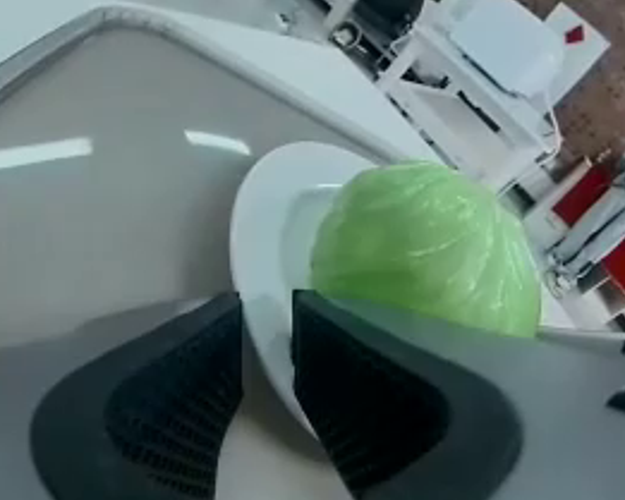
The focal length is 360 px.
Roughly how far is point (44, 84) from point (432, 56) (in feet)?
3.945

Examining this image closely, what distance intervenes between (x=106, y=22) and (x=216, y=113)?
85 mm

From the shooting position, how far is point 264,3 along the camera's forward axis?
8.101ft

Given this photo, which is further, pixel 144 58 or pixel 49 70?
pixel 144 58

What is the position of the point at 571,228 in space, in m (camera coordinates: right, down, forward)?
(2.039, -0.034, 2.683)

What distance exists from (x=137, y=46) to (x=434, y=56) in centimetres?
113.6

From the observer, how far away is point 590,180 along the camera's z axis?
98.05 inches

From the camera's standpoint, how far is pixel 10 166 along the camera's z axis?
98 mm

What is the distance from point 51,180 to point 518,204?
11.734 feet

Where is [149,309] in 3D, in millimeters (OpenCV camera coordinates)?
(-50, 21, 114)

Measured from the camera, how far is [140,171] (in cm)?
13.3

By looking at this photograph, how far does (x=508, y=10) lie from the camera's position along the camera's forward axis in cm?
93.6

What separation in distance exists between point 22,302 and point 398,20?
345.9cm

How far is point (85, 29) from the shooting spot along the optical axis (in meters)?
0.140

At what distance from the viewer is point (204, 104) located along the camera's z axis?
0.579ft

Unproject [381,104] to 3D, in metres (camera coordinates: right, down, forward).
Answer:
(0.076, -0.148, 0.356)

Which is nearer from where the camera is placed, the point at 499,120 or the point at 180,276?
the point at 180,276

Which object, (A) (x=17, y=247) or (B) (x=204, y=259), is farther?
(B) (x=204, y=259)

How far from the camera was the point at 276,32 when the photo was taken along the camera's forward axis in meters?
2.274

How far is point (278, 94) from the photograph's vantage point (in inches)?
8.91

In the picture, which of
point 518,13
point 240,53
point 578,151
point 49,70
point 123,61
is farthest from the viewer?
point 578,151

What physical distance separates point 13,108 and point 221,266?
0.101m

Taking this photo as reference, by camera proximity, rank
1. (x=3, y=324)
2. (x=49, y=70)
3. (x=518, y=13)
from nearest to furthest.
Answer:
1. (x=3, y=324)
2. (x=49, y=70)
3. (x=518, y=13)
